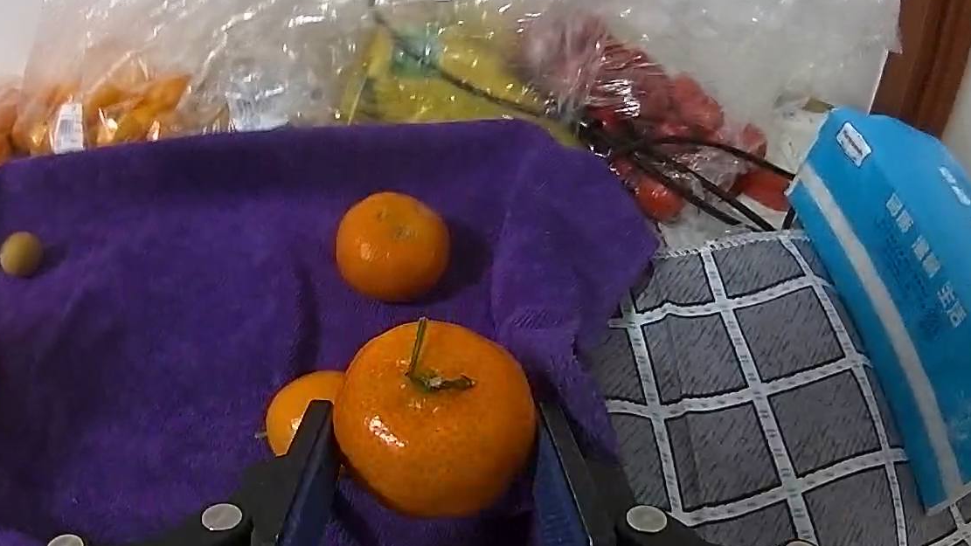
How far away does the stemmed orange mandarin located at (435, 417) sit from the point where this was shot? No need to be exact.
10 centimeters
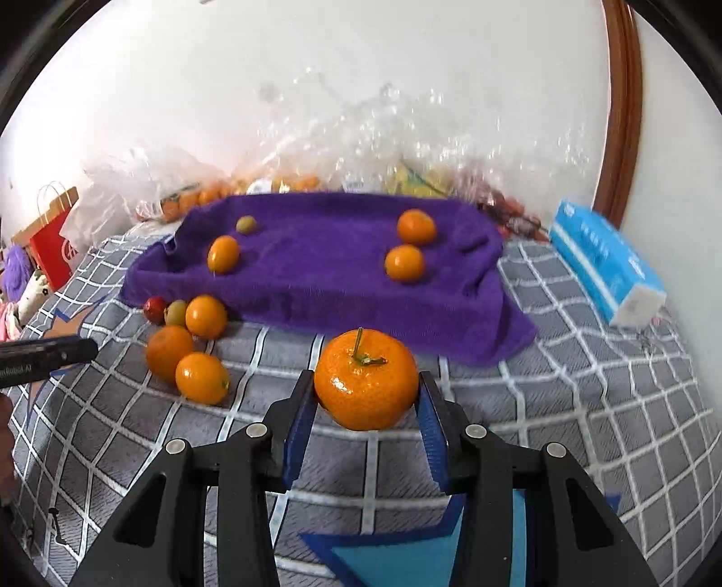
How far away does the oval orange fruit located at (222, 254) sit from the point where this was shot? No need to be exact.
24 centimeters
